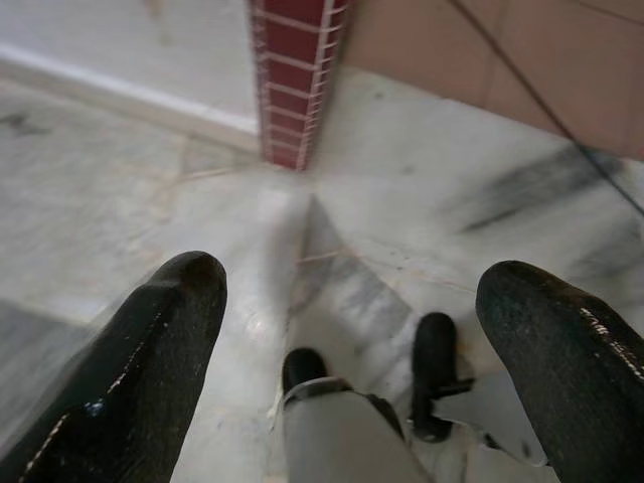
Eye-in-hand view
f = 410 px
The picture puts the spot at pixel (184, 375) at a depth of 0.08 m.
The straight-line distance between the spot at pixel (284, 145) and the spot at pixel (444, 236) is 0.31 m.
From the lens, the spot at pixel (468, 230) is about 0.69 m away.
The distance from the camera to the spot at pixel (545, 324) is 0.08 m.
